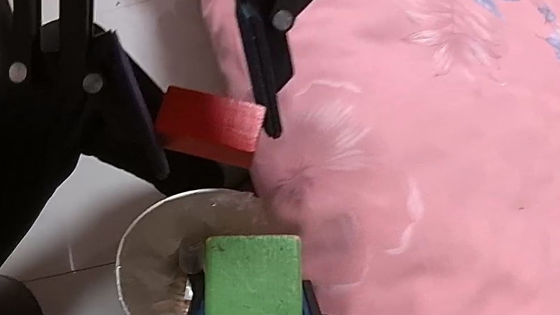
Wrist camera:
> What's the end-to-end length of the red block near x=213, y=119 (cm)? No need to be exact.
4
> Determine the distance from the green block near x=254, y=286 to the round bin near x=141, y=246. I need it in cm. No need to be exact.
43
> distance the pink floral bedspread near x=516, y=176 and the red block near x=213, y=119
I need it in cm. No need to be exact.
25
